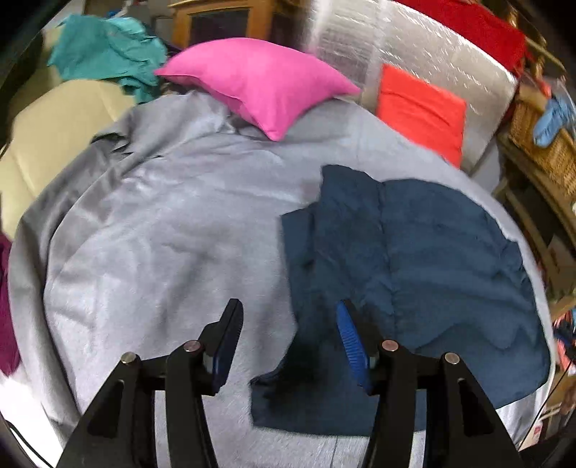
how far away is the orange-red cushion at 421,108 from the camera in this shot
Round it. 60 cm.
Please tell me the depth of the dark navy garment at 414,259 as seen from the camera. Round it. 18 cm.
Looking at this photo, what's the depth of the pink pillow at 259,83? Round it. 31 cm.
